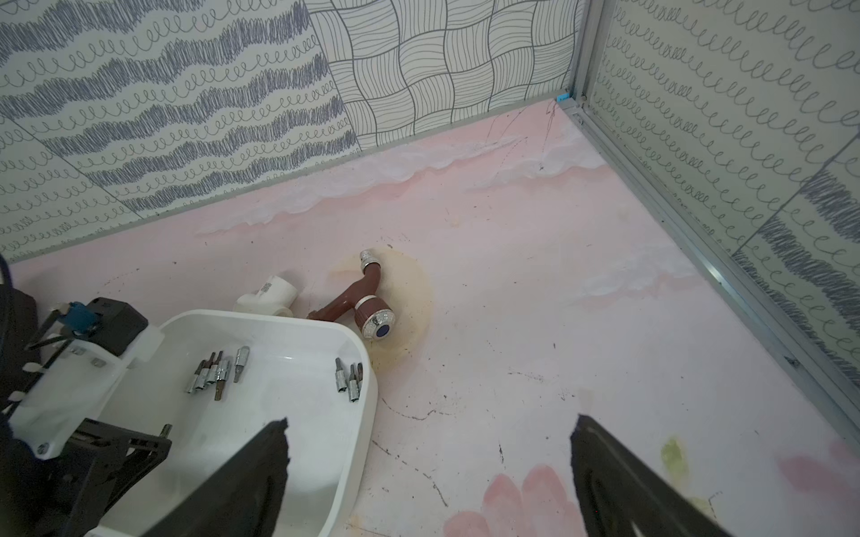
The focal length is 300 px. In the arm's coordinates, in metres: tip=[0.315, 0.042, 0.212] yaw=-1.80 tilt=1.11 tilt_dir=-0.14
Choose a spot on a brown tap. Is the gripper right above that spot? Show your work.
Brown tap: at (374, 316)
Spot straight below the gripper: (468, 477)
Offset right in the picture ≈ -0.081 m
Offset up in the picture ≈ 0.124 m
Picture right, in the arm's axes = (cos(yaw), sin(yaw)) = (cos(-1.80), sin(-1.80)) = (-0.227, -0.974)
Picture up, in the arm's axes = (-sin(yaw), cos(yaw)) = (0.974, -0.227)
Move = offset right × picture right + offset up × picture up = -0.081 × (-0.227, -0.974) + 0.124 × (0.974, -0.227) = (0.139, 0.051) m
New position = tip + move = (0.315, 0.042) + (0.139, 0.051) = (0.454, 0.093) m
Distance to move = √(0.139² + 0.051²) = 0.148 m
Lined up (within 0.02 m)? 0.148 ≥ 0.02, so no
